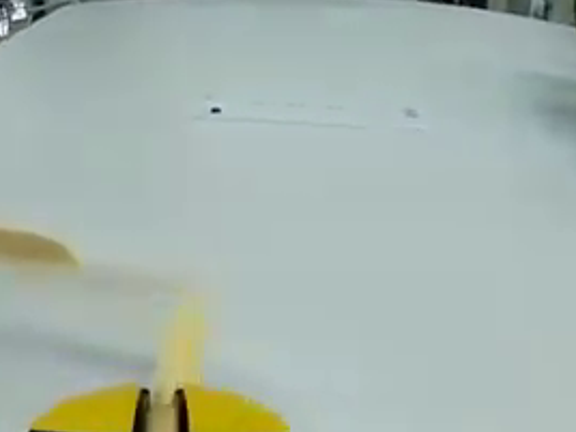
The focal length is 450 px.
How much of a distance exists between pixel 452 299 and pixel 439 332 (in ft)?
0.092

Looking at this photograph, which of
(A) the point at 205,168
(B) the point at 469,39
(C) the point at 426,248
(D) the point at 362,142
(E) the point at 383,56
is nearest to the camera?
(C) the point at 426,248

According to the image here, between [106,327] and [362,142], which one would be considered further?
[362,142]

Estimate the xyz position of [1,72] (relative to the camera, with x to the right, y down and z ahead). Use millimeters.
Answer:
(-438, -223, 571)

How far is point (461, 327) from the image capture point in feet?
0.859

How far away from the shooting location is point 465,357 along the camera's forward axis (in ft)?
0.805

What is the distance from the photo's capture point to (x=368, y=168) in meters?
0.385

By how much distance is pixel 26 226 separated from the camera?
0.309 m

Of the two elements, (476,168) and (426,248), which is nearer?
(426,248)

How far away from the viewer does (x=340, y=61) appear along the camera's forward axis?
575 mm

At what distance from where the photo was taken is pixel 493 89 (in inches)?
20.70

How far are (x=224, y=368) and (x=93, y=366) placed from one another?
0.233 feet

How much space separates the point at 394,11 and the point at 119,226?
694mm

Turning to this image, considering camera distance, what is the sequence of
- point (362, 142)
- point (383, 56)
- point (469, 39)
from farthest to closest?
point (469, 39) → point (383, 56) → point (362, 142)

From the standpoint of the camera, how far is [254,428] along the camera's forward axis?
93 mm

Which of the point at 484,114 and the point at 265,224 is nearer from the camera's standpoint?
the point at 265,224

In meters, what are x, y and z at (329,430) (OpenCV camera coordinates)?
(0.027, 0.108, 0.211)

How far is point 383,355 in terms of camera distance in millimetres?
247

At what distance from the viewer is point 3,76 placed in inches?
21.78

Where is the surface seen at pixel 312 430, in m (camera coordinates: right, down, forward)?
(0.018, 0.108, 0.211)

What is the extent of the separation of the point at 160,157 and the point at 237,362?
21.9 cm

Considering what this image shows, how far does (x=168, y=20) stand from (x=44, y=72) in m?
0.266

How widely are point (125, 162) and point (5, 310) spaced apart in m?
0.198
